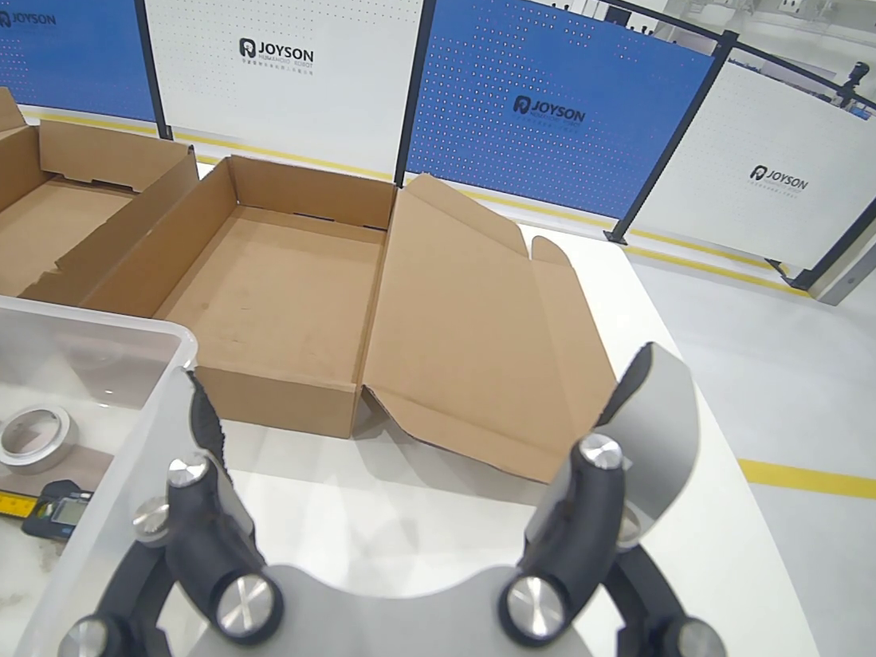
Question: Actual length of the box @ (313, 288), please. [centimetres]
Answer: I'd say 48.4 centimetres.

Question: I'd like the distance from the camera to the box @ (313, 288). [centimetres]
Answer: About 41.7 centimetres.

